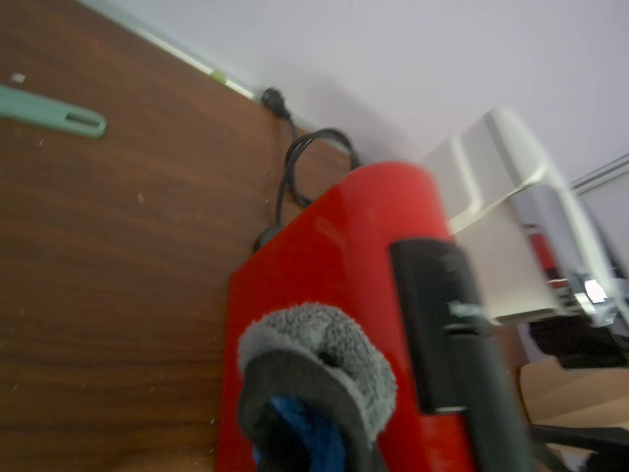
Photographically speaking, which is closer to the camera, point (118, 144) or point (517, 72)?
point (118, 144)

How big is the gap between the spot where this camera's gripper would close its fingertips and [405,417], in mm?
38

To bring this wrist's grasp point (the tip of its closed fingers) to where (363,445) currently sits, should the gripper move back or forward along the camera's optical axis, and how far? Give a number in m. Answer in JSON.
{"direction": "back", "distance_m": 0.034}

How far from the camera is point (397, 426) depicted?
101 millimetres

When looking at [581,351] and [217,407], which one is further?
[581,351]

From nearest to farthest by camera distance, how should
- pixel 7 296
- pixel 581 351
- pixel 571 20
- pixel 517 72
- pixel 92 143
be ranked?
pixel 7 296
pixel 92 143
pixel 581 351
pixel 571 20
pixel 517 72

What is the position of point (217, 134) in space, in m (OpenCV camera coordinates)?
(-0.127, -0.123, 0.352)

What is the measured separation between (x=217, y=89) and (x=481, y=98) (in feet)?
1.455

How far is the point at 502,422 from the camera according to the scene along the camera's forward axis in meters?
0.097

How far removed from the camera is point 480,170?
0.783ft

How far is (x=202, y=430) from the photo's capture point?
0.687 feet

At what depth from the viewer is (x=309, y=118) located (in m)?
0.494

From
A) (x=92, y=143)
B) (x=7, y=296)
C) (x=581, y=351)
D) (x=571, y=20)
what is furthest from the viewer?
(x=571, y=20)

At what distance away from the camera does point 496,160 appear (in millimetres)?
230

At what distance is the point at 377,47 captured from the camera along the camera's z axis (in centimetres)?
40.2

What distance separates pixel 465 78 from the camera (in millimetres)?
444

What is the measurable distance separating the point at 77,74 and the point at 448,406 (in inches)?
15.95

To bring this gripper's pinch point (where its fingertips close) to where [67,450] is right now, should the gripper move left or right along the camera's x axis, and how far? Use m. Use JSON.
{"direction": "left", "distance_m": 0.160}

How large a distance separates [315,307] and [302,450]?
34 millimetres

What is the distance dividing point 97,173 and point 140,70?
0.497 ft

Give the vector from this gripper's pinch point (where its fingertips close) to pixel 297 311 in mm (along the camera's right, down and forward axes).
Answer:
(-6, -34, -17)

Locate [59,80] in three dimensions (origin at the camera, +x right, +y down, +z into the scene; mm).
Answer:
(-248, -142, 265)

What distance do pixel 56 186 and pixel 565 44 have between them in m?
0.661

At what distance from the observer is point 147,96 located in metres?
0.315

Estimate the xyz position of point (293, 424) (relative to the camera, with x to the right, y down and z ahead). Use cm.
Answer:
(-0.6, 4.5, 6.6)

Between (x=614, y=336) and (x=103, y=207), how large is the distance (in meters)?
0.495

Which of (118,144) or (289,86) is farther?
(289,86)
